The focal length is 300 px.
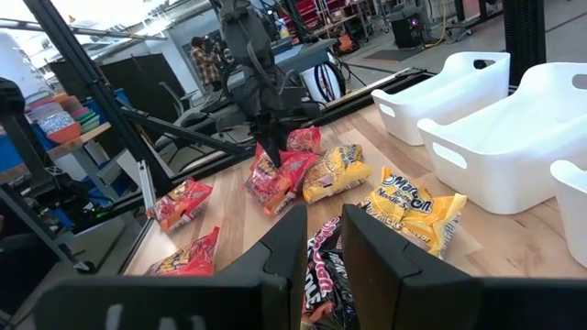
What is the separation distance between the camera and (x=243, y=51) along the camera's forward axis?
0.44m

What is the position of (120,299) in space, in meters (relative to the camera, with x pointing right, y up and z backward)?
(-0.021, -0.015, -0.034)

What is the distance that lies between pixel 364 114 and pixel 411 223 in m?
0.49

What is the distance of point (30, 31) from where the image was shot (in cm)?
331.1

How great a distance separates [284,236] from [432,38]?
590.7 cm

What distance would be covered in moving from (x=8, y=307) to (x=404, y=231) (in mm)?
3271

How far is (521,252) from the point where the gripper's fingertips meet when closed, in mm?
249

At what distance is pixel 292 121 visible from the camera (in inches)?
20.50

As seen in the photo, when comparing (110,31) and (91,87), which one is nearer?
(91,87)

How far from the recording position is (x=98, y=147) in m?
2.98

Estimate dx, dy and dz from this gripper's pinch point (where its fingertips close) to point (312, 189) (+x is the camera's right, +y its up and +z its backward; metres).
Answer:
(0.013, -0.015, -0.341)

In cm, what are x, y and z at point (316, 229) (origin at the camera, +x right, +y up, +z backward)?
(2.7, -8.4, -39.9)

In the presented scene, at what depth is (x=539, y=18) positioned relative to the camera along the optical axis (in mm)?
1259

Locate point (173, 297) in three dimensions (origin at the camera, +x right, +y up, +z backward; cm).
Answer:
(-1.4, -1.5, -3.4)

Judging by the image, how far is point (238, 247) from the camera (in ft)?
1.43

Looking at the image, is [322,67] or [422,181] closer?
[422,181]

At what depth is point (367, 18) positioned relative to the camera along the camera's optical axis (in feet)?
18.25

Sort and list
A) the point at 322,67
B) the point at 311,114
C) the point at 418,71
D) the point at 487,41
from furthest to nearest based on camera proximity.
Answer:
the point at 487,41, the point at 322,67, the point at 418,71, the point at 311,114

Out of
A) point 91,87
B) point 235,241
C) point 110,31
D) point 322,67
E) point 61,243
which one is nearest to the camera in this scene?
point 235,241

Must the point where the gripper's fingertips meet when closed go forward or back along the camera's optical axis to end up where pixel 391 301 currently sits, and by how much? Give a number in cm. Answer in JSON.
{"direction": "back", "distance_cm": 5.0}

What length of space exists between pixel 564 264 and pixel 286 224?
275mm

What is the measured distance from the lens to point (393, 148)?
0.51m

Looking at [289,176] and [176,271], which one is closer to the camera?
[176,271]

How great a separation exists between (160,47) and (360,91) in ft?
15.72

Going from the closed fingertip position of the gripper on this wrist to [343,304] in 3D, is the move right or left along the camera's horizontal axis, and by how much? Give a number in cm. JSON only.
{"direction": "right", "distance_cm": 2.4}

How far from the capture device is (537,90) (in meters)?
0.39

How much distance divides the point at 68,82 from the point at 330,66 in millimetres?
2695
